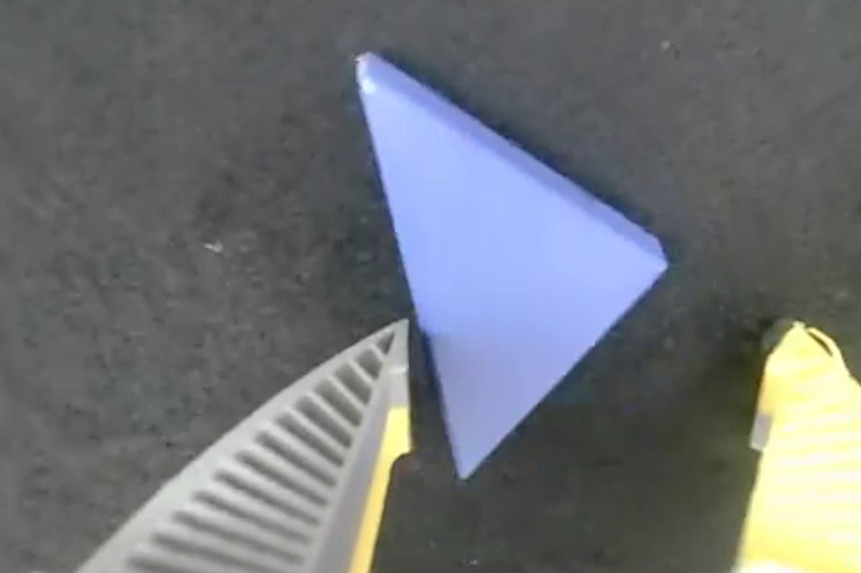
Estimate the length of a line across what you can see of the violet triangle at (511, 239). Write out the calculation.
Actual span ≈ 3.0 cm
Edges: (403, 268), (620, 212)
Apparent span = √((620 − 403)² + (268 − 212)²) = 224 px
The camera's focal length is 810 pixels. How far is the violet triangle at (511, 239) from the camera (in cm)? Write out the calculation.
Distance = focal length × actual span ÷ apparent span = 810 × 3.0 ÷ 224 = 10.8 cm
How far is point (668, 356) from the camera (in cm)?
11.6
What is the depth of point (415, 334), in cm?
11.8
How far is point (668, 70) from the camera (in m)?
0.097
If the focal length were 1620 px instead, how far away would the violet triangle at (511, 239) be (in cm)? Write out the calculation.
Distance = focal length × actual span ÷ apparent span = 1620 × 3.0 ÷ 224 = 21.7 cm
